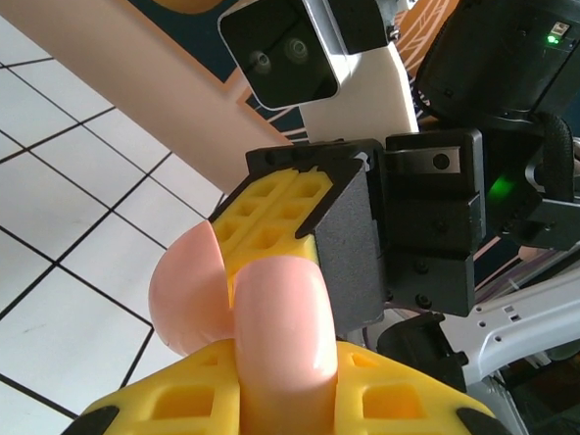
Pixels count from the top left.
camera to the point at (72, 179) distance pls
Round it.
approximately 40 centimeters
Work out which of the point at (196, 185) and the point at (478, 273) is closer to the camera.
the point at (196, 185)
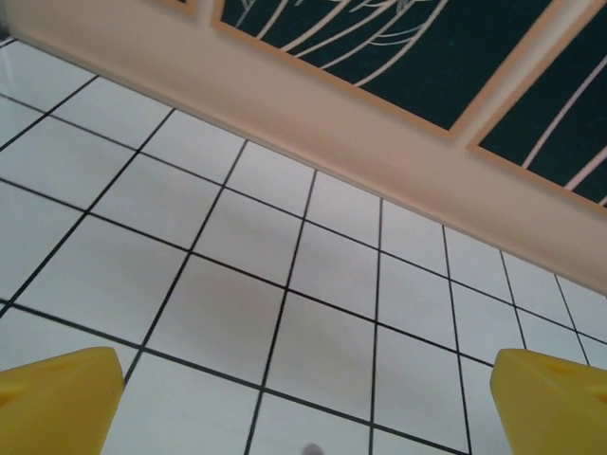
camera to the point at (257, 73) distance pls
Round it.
approximately 47 centimeters
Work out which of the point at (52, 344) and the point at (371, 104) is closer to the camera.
the point at (52, 344)
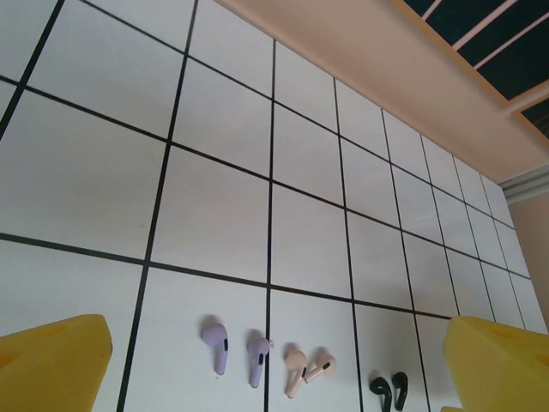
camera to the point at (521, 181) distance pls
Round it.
approximately 73 centimeters
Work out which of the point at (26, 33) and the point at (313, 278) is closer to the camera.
the point at (26, 33)
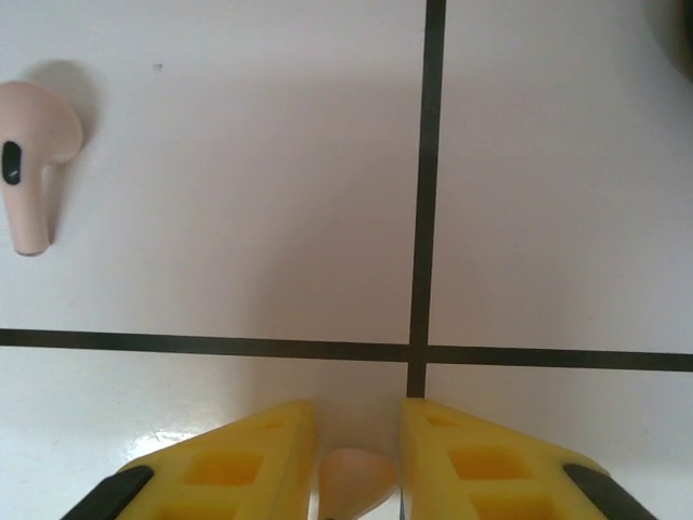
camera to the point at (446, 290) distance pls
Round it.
approximately 9 centimeters
